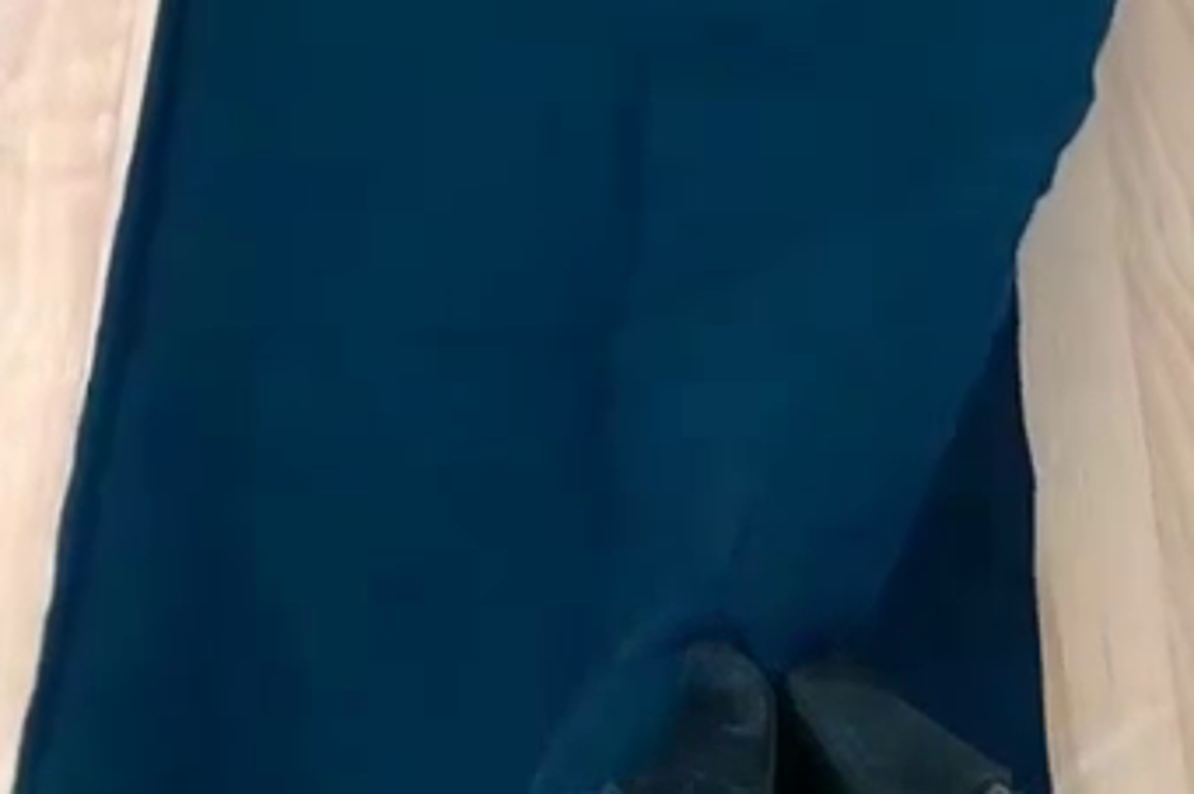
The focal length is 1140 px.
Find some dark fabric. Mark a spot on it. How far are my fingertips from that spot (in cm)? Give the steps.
Where the fingertips would meet: at (762, 719), depth ≈ 11.0 cm
Dark fabric: at (558, 397), depth ≈ 24.7 cm
Forward = object depth − fingertip depth = 24.7 − 11.0 = 13.7 cm
Right of the fingertips ≈ -3.2 cm
Down from the fingertips ≈ -4.6 cm
Straight-line distance = √(forward² + right² + down²) = √(13.7² + (-3.2)² + (-4.6)²) = 14.8 cm
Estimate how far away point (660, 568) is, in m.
0.235
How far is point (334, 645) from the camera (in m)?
0.238
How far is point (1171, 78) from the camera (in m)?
0.257
